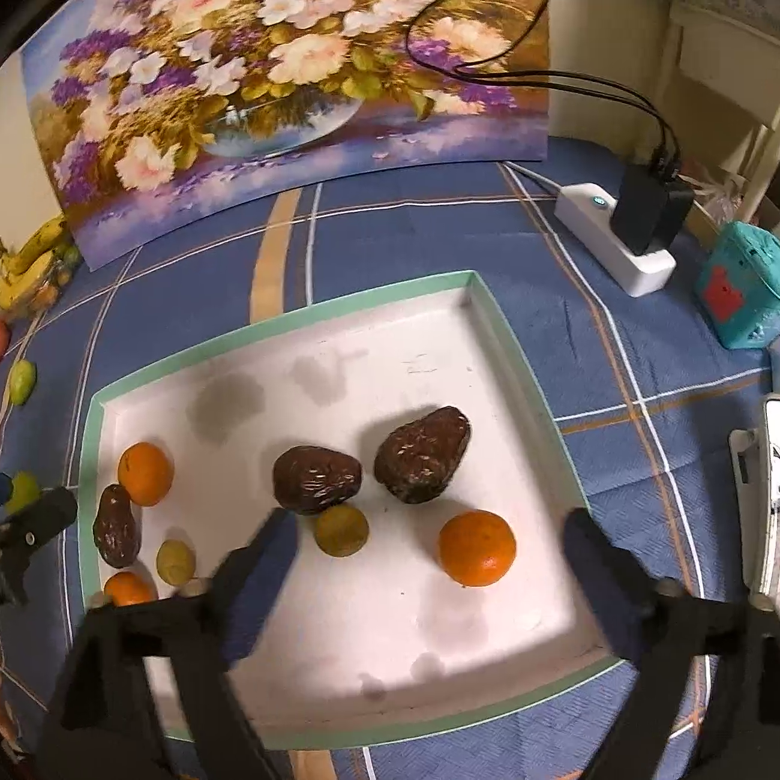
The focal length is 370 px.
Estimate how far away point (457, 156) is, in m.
0.316
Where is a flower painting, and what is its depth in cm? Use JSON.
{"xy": [218, 139], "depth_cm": 24.6}
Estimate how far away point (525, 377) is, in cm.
18.4
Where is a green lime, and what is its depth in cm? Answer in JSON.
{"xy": [341, 531], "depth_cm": 15.5}
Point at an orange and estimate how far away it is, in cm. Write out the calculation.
Pixel: (477, 543)
Endpoints: (438, 548), (516, 548)
Size in the image = 516 - 438 = 78 px
Real size: about 3.3 cm
Distance = focal length * real size / size in the image = 370 * 3.3 / 78 = 15.7 cm
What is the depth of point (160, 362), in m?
0.193
